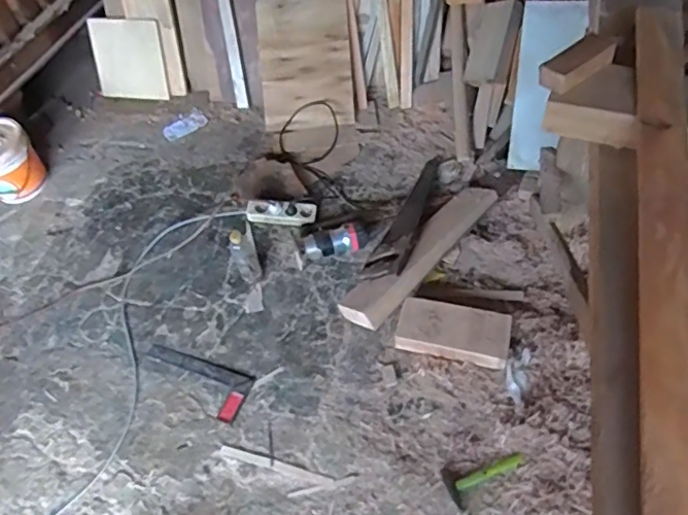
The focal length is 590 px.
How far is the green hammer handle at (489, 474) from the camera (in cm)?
124.8
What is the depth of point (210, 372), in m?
1.45
